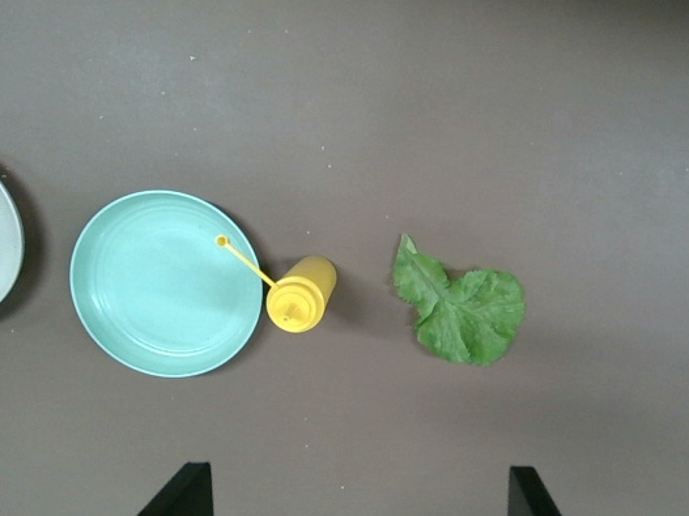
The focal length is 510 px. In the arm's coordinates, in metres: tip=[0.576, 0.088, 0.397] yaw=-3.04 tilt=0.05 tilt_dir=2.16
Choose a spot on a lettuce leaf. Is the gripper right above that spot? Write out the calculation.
Lettuce leaf: at (471, 314)
Spot straight below the gripper: (376, 289)
Error right in the picture ≈ 0.104 m
Error up in the picture ≈ -0.027 m
Picture right, in the arm's axes = (cos(yaw), sin(yaw)) = (cos(-3.04), sin(-3.04)) = (-0.995, -0.101)
Picture up, in the arm's axes = (-sin(yaw), cos(yaw)) = (0.101, -0.995)
Move = error right × picture right + error up × picture up = 0.104 × (-0.995, -0.101) + (-0.027) × (0.101, -0.995) = (-0.106, 0.016) m
Target = tip + move = (0.576, 0.088) + (-0.106, 0.016) = (0.470, 0.104) m
Distance to move = √((-0.106)² + 0.016²) = 0.107 m
Lined up (within 0.02 m)? 0.107 ≥ 0.02, so no
